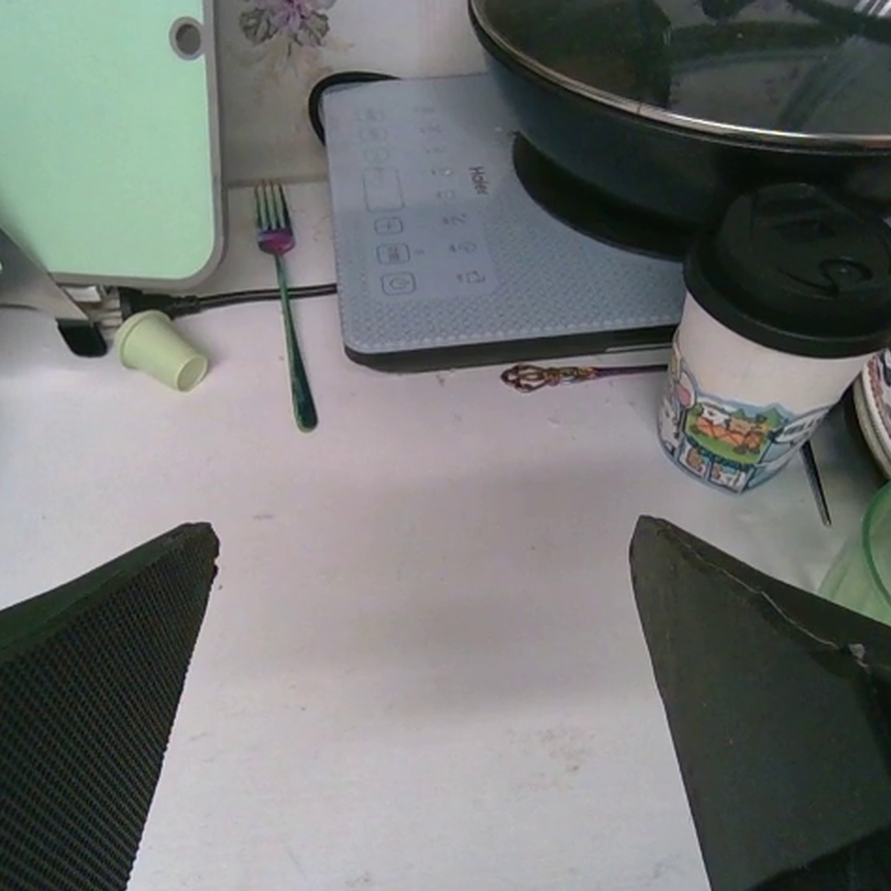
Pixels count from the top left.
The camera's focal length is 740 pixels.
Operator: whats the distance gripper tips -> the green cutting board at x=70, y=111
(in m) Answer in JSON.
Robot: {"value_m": 0.329}
